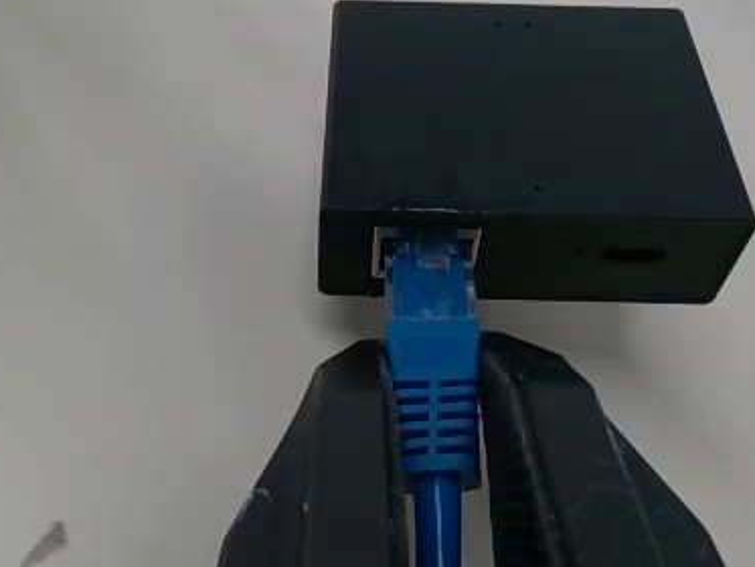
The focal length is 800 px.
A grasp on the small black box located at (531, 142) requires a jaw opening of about 0.056 metres.
